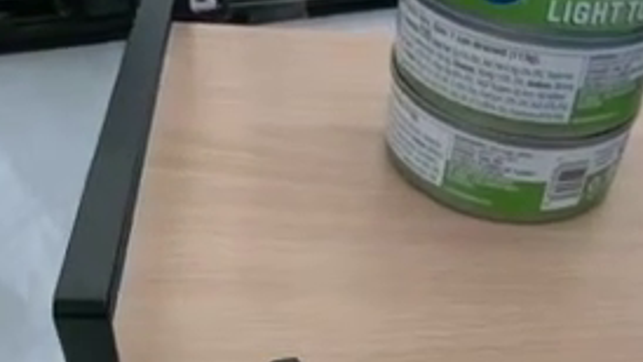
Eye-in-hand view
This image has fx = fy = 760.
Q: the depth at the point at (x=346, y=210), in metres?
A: Roughly 0.242 metres
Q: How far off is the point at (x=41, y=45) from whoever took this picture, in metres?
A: Roughly 0.605 metres
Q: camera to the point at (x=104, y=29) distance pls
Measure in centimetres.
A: Roughly 61.3 centimetres
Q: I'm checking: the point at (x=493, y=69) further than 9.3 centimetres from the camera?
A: Yes
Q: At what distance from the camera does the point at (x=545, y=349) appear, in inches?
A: Roughly 7.8 inches
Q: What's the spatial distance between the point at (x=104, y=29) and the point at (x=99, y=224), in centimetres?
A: Roughly 46.4 centimetres
